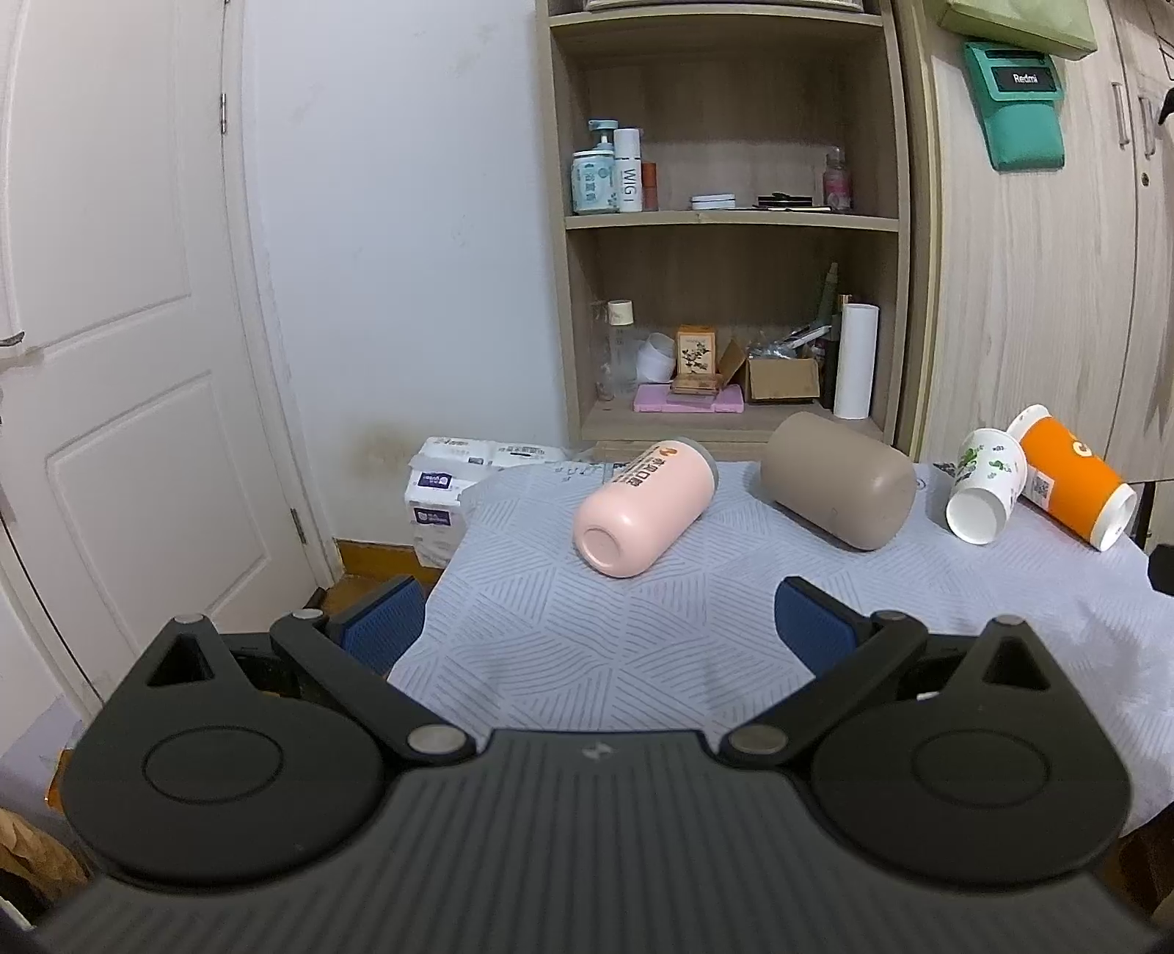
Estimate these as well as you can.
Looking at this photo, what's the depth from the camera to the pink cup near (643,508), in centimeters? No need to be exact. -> about 34cm
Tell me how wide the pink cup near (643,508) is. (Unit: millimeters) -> about 61mm
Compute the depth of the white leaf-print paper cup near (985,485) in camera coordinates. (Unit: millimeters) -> about 328mm
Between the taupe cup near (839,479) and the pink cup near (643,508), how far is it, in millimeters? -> about 137mm
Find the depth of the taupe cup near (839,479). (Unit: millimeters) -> about 347mm
